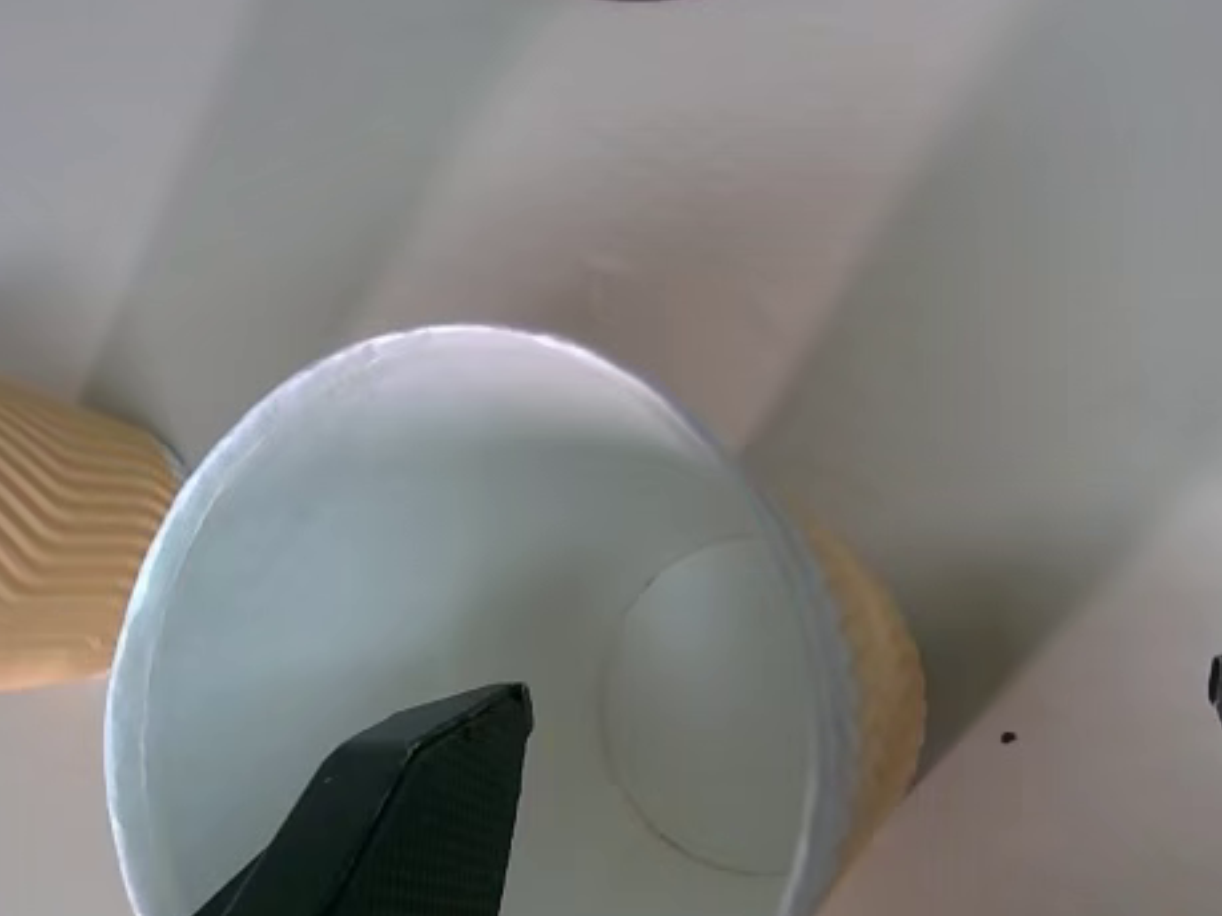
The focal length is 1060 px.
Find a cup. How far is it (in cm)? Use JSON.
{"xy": [33, 499], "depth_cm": 18.9}
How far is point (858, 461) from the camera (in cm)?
17.9
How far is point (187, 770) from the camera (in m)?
0.116
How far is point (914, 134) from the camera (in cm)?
17.6
